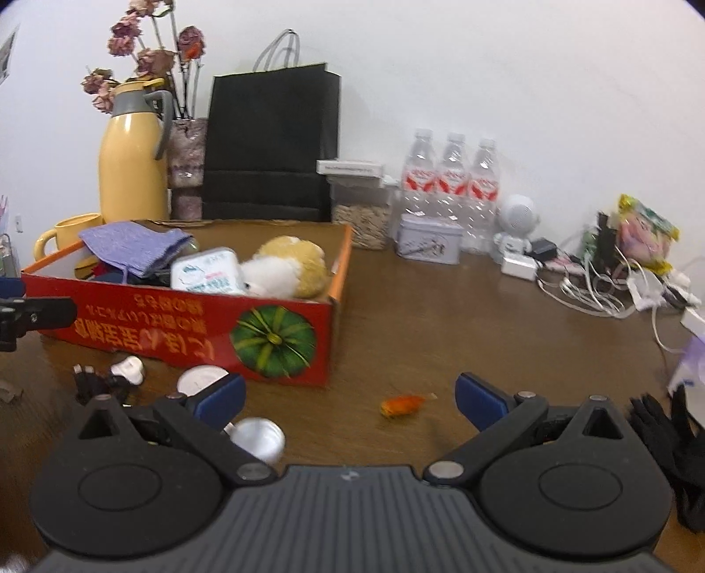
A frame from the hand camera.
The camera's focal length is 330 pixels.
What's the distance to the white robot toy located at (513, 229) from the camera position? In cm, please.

approximately 55.1cm

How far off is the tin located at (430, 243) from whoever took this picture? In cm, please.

approximately 51.6cm

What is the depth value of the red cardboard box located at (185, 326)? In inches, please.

approximately 8.2in

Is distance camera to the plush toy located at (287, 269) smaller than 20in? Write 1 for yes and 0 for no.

1

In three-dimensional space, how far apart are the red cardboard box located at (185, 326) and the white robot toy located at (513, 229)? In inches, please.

approximately 22.0in

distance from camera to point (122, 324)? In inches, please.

approximately 8.2in

